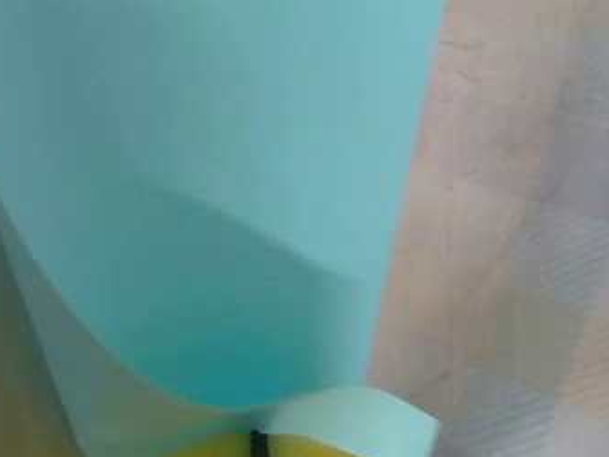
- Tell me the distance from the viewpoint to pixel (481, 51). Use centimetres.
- 15.0 cm.
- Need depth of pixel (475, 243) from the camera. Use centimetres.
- 18.0 cm.
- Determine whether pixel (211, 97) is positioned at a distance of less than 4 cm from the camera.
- No.
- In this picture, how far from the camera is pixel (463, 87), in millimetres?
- 149 mm.
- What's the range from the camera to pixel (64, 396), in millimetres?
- 84 mm.
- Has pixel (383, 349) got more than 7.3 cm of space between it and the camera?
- Yes.
